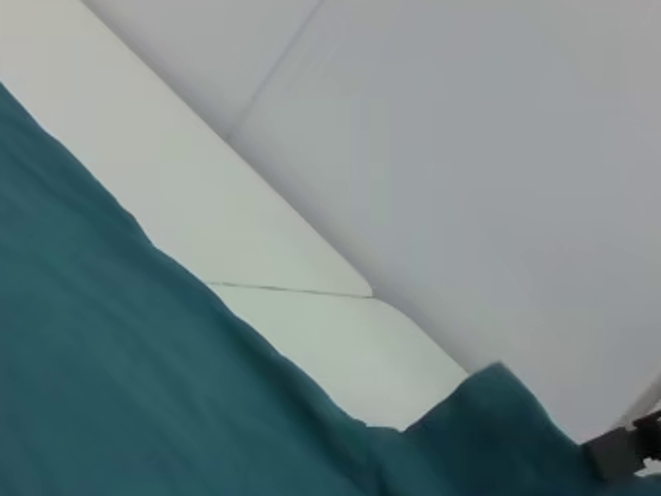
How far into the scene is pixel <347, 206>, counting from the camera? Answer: ~903 mm
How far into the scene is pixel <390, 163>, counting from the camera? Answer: ~886 mm
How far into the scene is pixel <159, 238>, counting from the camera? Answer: ~675 mm
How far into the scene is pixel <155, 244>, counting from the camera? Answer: ~661 mm
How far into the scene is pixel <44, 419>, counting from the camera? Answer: ~434 mm
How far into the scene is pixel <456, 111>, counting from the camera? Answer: ~862 mm
